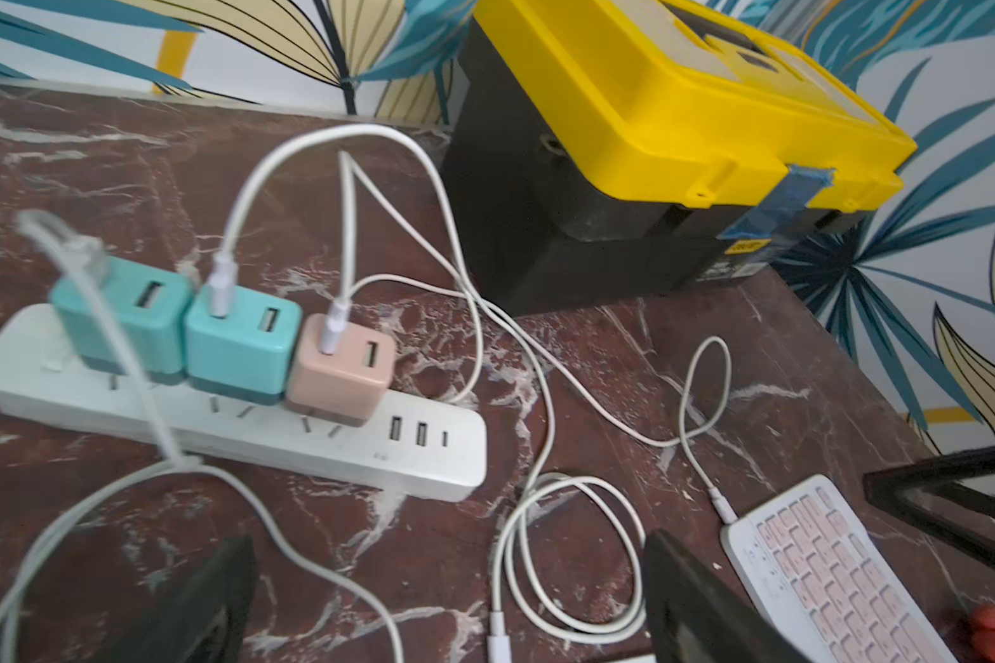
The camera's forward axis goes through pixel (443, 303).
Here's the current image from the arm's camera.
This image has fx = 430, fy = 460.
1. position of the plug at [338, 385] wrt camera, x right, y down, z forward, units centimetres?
(-4.4, 3.1, 18.0)
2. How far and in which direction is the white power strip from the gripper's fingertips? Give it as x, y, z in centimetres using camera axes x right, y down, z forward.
(-1.3, 1.8, 12.0)
